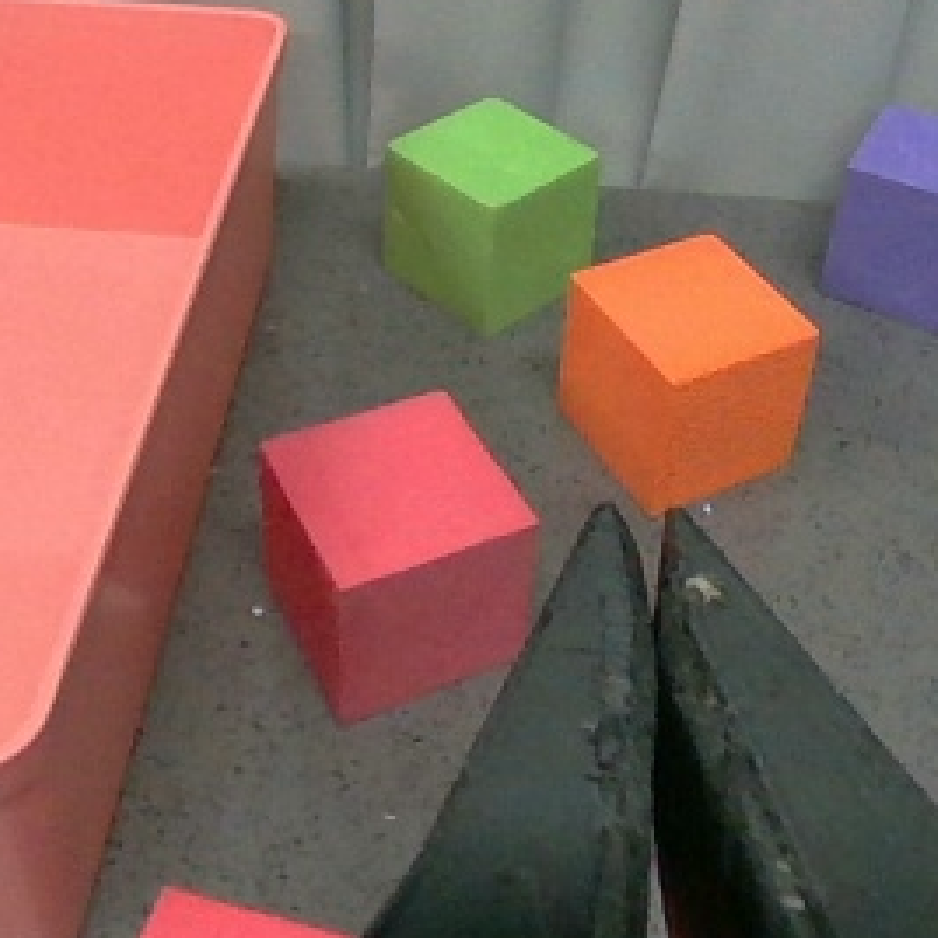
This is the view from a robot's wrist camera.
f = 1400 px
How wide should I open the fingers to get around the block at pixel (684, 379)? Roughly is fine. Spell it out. four inches
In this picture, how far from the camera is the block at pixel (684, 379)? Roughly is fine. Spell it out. seventeen inches
